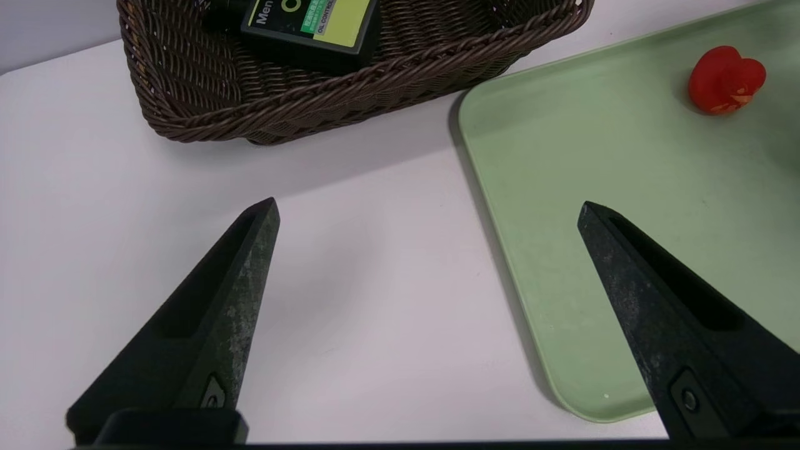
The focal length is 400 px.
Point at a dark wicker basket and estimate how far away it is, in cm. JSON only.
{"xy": [217, 95], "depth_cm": 32.1}
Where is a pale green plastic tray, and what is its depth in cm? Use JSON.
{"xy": [584, 130], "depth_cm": 32.5}
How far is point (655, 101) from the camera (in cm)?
32.6
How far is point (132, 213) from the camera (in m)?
0.347
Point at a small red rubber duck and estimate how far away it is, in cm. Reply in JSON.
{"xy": [729, 75], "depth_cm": 29.0}
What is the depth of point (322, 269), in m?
0.318
